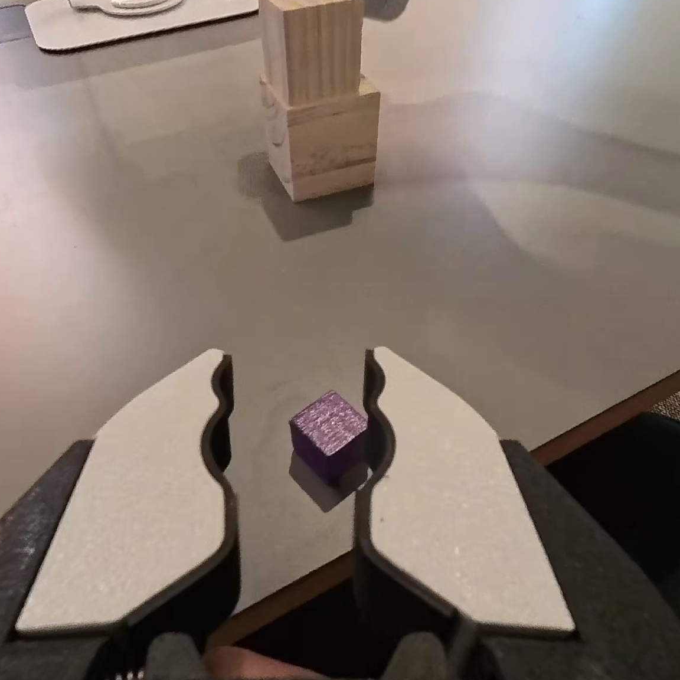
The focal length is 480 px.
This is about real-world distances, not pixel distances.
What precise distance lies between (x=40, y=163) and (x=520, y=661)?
0.373 metres

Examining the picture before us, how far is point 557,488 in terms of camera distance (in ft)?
0.271

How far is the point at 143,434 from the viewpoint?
0.089m

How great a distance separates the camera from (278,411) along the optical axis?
0.184m

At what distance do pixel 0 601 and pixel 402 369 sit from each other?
88 mm

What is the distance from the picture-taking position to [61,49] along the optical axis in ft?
1.475

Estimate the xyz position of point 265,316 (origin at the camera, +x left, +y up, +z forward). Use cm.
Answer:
(3.5, 0.9, 22.0)

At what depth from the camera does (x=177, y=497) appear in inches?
2.97

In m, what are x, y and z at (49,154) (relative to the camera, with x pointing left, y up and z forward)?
(0.198, 0.123, 0.321)

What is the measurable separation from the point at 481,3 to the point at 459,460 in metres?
0.558

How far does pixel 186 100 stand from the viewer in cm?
37.6

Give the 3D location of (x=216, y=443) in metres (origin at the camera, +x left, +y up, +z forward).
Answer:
(0.026, -0.022, 0.095)

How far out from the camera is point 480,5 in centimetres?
50.9

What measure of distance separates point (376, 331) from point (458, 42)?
1.146 ft

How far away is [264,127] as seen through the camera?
0.346 meters

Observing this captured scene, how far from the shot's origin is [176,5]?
515 millimetres
